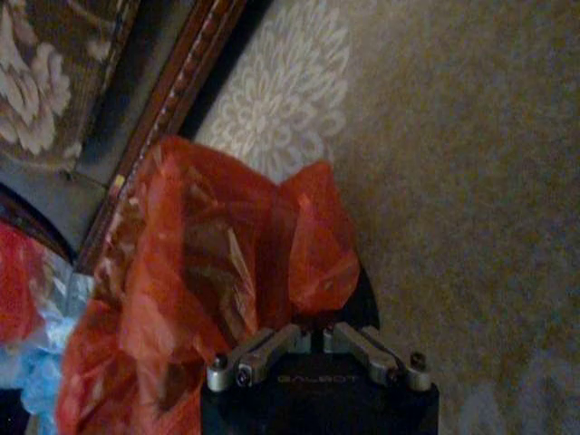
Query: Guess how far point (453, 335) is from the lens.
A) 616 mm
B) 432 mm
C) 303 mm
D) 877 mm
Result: C
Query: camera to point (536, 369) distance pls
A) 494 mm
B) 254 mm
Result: B
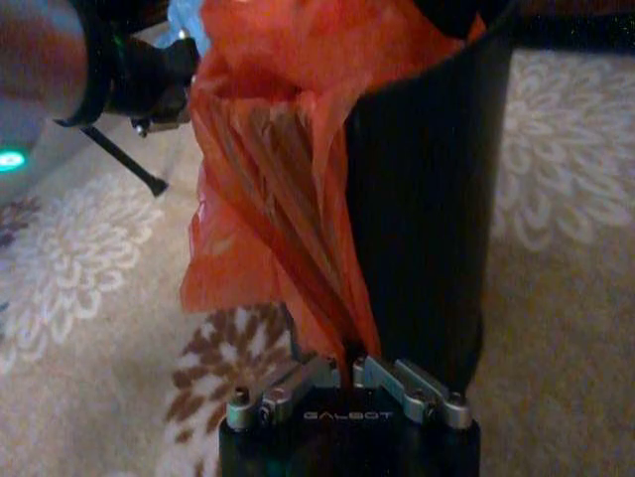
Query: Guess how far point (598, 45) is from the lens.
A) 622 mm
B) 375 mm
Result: A
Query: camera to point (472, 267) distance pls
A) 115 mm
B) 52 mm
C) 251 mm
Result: C
